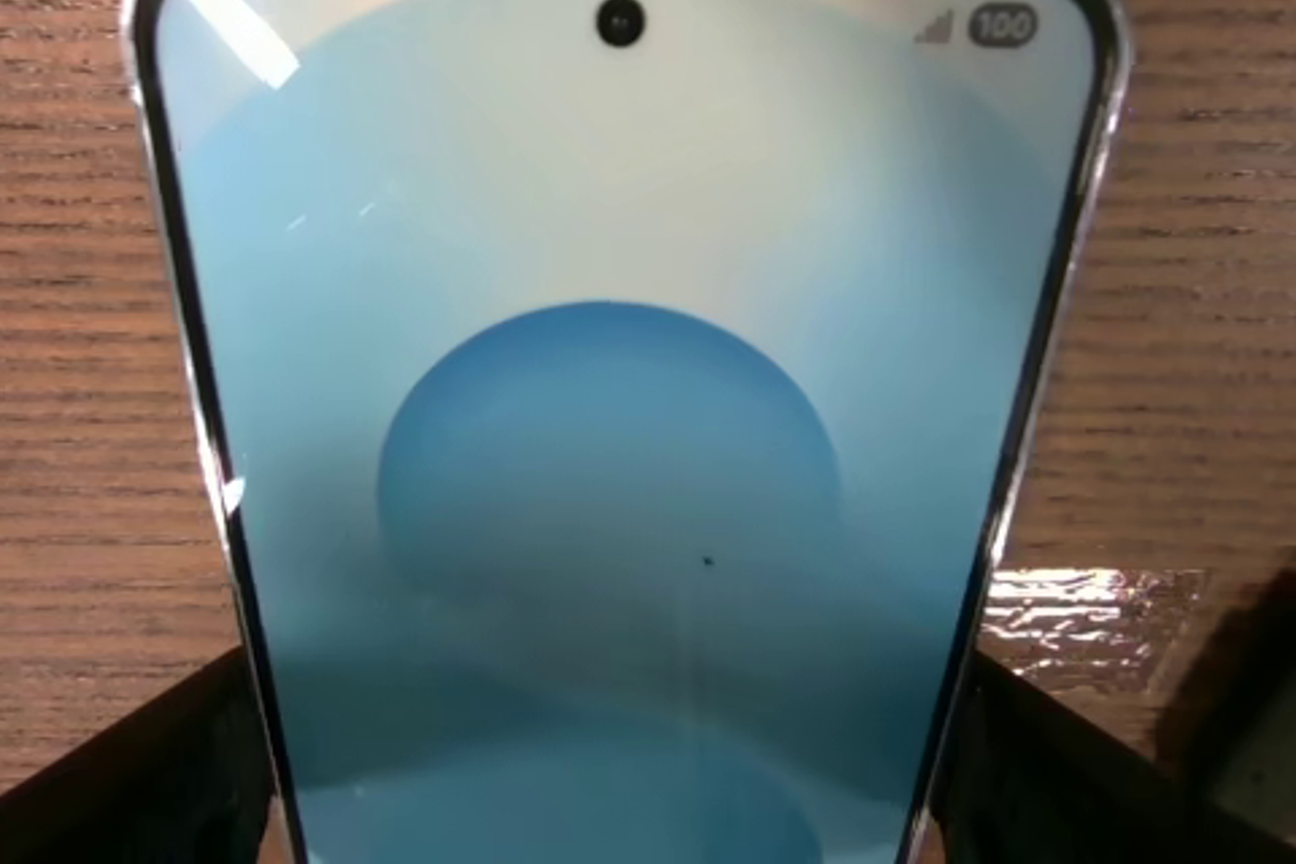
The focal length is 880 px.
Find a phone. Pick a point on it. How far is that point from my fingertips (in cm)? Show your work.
Where the fingertips would meet: pixel (602, 691), depth ≈ 9.5 cm
Phone: pixel (625, 198), depth ≈ 6.4 cm
Forward = object depth - fingertip depth = 6.4 - 9.5 = -3.1 cm
Right of the fingertips ≈ 0.2 cm
Down from the fingertips ≈ -4.7 cm
Distance = sqrt(forward^2 + right^2 + down^2) = sqrt((-3.1)^2 + 0.2^2 + (-4.7)^2) = 5.6 cm
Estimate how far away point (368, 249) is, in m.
0.065
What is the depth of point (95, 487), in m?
0.086
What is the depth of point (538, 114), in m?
0.061
